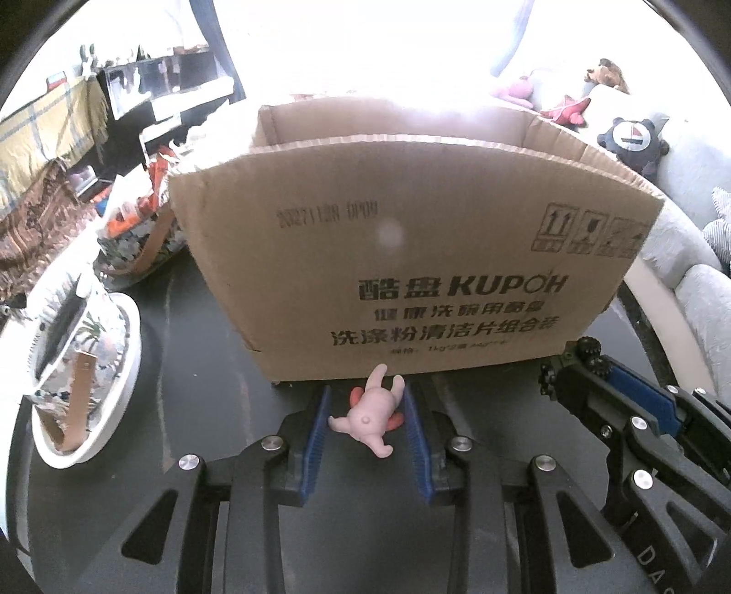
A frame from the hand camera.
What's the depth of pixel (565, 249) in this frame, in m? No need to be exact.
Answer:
Its depth is about 0.09 m.
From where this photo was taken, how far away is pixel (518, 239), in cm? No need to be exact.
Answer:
Roughly 9 cm.
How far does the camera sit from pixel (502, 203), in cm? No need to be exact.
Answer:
Roughly 7 cm from the viewpoint.
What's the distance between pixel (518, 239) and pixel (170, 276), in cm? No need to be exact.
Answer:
I'd say 31 cm.
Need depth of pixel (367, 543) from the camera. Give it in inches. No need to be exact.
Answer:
It's roughly 4 in from the lens.
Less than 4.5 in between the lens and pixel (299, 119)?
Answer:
No
